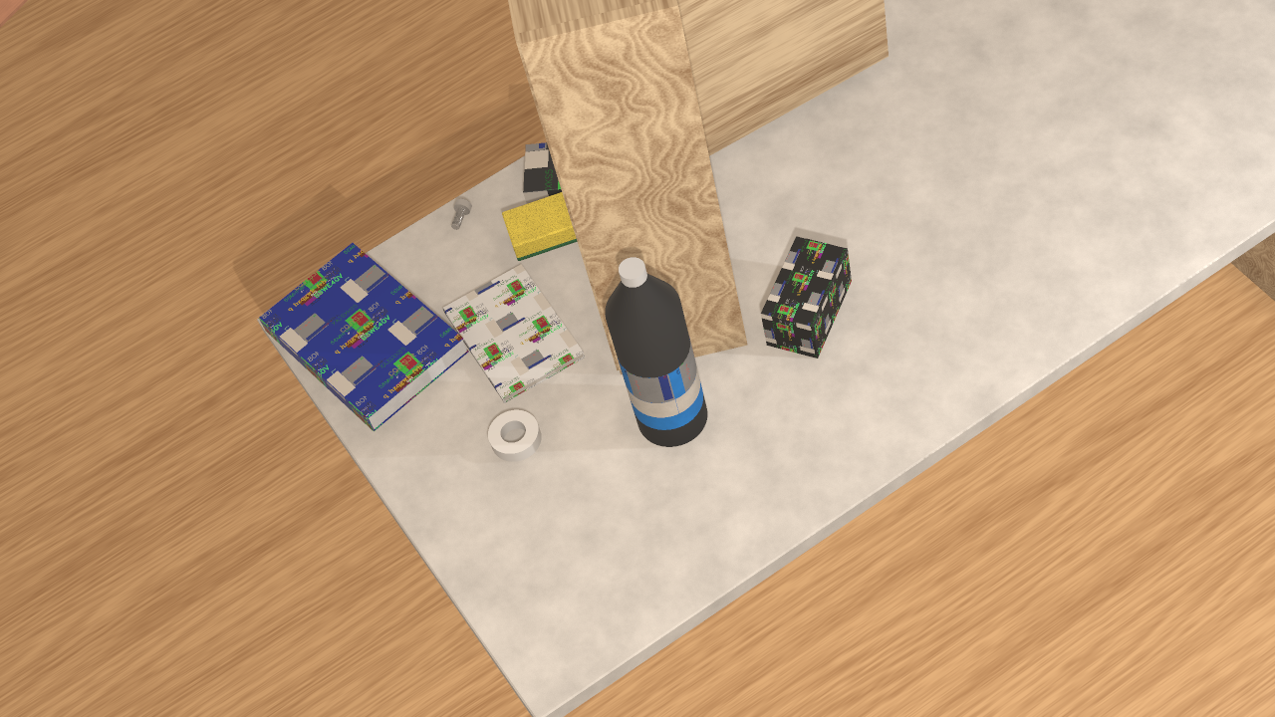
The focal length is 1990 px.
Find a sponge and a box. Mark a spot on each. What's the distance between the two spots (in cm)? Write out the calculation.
Sponge: at (539, 226), depth ≈ 261.2 cm
Box: at (806, 297), depth ≈ 243.4 cm
Gap across the image ≈ 35.0 cm
Depth gap = 261.2 - 243.4 = 17.8 cm
Distance = √(gap across the image² + depth gap²) = √(35.0² + 17.8²) = 39.3 cm
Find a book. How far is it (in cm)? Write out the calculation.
Pixel: (364, 336)
Edges: (320, 381), (406, 289)
Size in pixels = √((406 - 320)² + (381 - 289)²) = 126 px
Real size ≈ 16.7 cm
Distance from the camera = focal length × real size / size in pixels = 1990 × 16.7 / 126 = 263.8 cm
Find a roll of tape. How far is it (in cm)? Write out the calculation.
Pixel: (517, 447)
Edges: (492, 446), (537, 424)
Size in pixels = √((537 - 492)² + (446 - 424)²) = 50 px
Real size ≈ 6.1 cm
Distance from the camera = focal length × real size / size in pixels = 1990 × 6.1 / 50 = 242.8 cm
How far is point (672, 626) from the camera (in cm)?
229.4
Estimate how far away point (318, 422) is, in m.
3.30
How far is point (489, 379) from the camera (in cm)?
252.1
